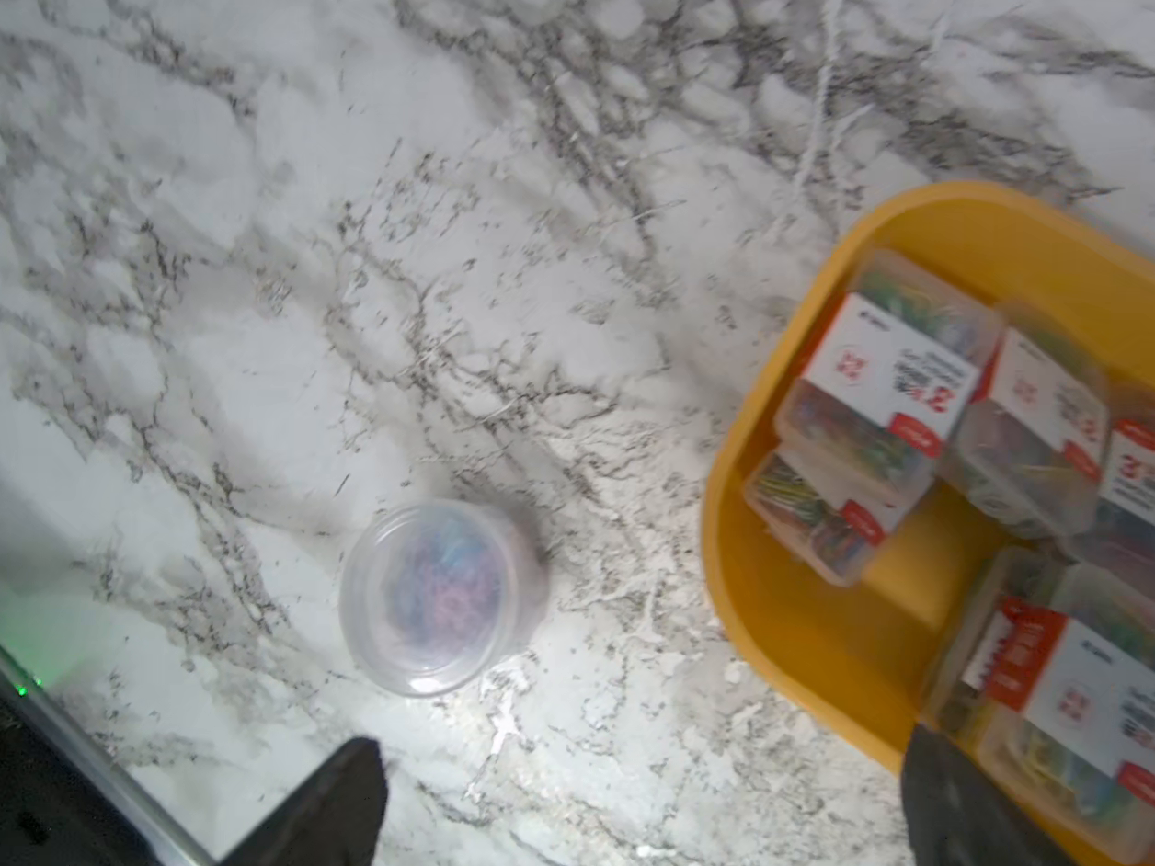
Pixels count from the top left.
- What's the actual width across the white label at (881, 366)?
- about 1.3 in
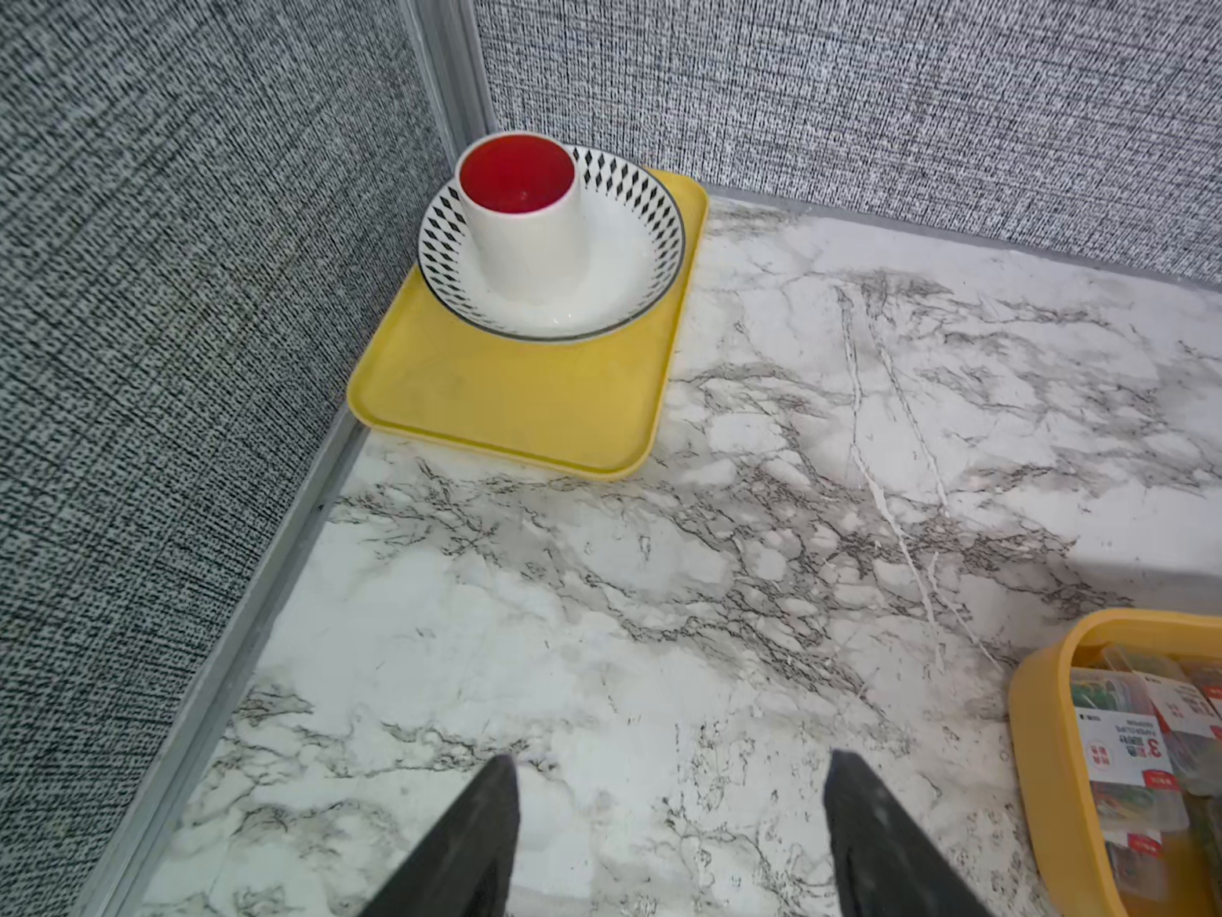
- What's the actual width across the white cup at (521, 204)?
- about 3.0 in
